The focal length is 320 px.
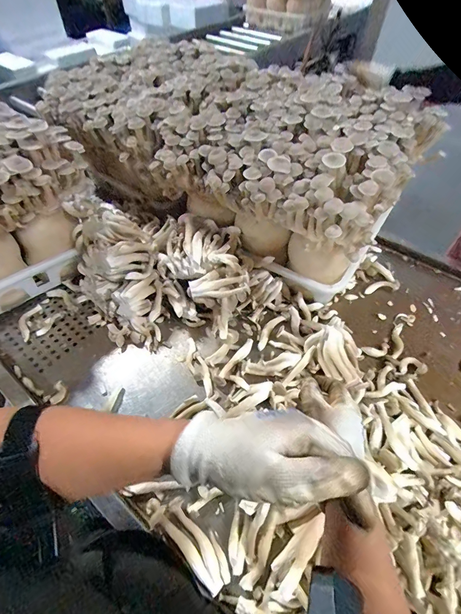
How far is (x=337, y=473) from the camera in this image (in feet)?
0.643

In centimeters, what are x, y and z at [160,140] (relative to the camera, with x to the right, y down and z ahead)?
(-16.1, -38.1, 72.0)

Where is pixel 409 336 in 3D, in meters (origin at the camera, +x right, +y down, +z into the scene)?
(0.396, 0.065, 0.705)

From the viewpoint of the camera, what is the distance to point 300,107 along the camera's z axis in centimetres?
66.9

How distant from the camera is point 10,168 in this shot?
1.966 ft

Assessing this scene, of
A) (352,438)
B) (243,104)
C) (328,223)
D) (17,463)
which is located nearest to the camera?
(17,463)

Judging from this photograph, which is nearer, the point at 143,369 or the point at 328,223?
the point at 328,223

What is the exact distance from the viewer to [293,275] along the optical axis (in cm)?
71.1

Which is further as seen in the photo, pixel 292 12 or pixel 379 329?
pixel 292 12

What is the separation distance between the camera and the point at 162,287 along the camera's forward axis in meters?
0.701

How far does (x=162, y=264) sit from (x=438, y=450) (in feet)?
2.037

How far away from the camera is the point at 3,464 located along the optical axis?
0.799 ft

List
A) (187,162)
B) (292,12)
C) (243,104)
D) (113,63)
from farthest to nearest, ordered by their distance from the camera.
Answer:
(292,12) > (113,63) > (243,104) > (187,162)

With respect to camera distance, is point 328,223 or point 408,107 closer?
point 328,223

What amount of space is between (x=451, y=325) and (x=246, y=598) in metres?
0.669

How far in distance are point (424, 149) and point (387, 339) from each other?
0.432 meters

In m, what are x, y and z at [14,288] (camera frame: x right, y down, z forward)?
(-0.489, -0.041, 0.716)

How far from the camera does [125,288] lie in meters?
0.677

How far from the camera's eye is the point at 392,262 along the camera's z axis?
0.849 m

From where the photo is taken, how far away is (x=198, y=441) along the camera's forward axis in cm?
24.1

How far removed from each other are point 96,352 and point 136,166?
0.480 meters

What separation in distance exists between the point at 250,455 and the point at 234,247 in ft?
1.852

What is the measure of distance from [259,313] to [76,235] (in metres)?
0.469
